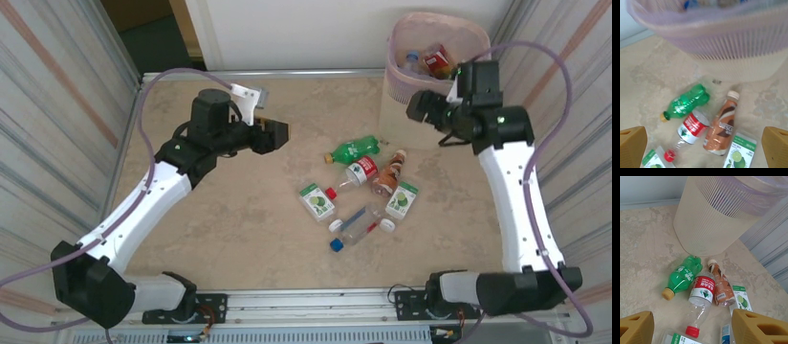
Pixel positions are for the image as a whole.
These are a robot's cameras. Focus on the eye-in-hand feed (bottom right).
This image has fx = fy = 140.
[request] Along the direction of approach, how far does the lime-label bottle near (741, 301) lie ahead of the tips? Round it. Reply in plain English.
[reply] Looking down the gripper's axis, the fingertips are behind the lime-label bottle near (741, 301) by 28 cm.
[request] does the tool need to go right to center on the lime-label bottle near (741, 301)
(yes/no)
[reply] yes
